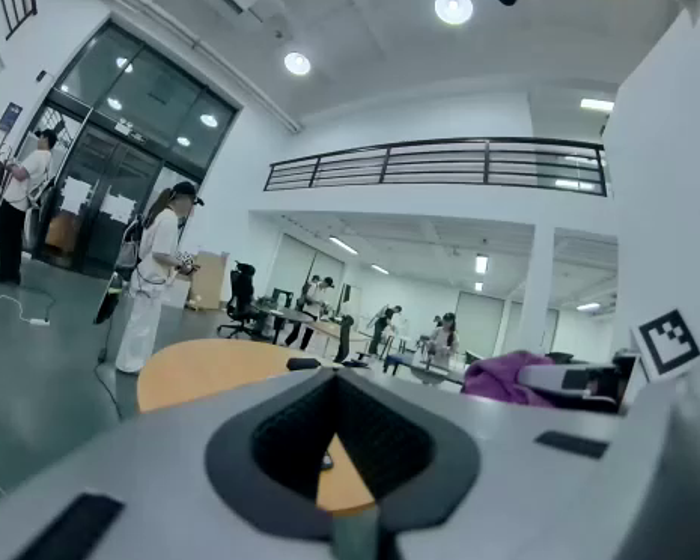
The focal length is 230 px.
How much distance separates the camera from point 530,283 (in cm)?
205.8

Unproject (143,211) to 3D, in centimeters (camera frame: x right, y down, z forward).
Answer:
(-371.9, -116.1, 306.0)

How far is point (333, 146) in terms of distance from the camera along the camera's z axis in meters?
4.028

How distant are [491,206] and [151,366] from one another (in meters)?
3.092

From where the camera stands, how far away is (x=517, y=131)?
2.420 metres

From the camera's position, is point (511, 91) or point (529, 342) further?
point (511, 91)

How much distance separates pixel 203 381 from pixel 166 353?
0.220 meters

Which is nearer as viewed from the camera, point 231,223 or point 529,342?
point 529,342

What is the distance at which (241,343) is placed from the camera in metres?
1.070

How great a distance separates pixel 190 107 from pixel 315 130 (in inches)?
107.93

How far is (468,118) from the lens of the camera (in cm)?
279.8

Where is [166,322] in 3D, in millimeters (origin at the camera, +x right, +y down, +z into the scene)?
(-2434, 632, 2504)

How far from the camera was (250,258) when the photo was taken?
4864mm

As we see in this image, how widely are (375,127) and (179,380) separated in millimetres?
4507

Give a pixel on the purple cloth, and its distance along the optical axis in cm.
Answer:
(508, 374), 21.8 cm

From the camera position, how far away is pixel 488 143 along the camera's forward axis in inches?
99.21

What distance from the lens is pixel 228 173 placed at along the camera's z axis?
4.004m

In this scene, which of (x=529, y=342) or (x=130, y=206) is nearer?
(x=529, y=342)
